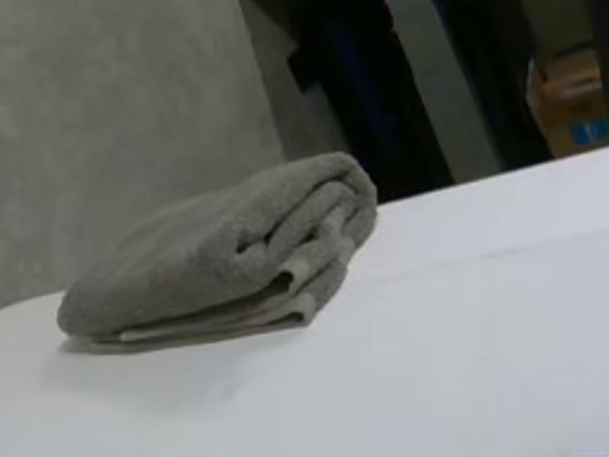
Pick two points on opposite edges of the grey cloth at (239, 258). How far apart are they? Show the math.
Actual span: about 24.6 cm
Edges: (62, 302), (372, 225)
Apparent span = sqrt((372 - 62)^2 + (302 - 225)^2) = 319 px
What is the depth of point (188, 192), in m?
1.406
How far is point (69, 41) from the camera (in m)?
1.243
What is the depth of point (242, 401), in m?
0.561
